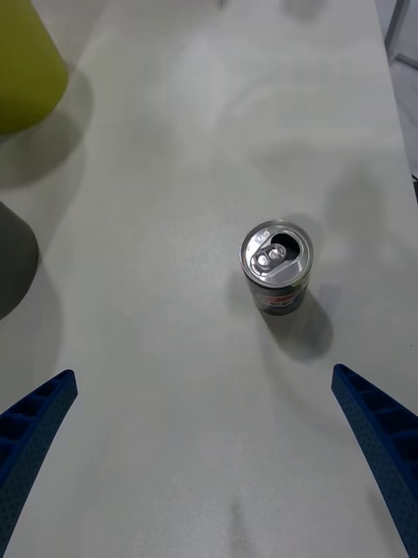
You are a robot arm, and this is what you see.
closer to viewer the spot at (342,326) vs the spot at (338,52): the spot at (342,326)
closer to viewer the spot at (244,172) vs the spot at (162,442): the spot at (162,442)
closer to viewer the spot at (39,344) vs the spot at (403,87): the spot at (39,344)
estimated depth of the spot at (97,322): 37 cm
spatial distance the spot at (342,326) to the spot at (97,322): 25 cm
straight-line distance the spot at (39,344) to the spot at (403,87): 155 cm
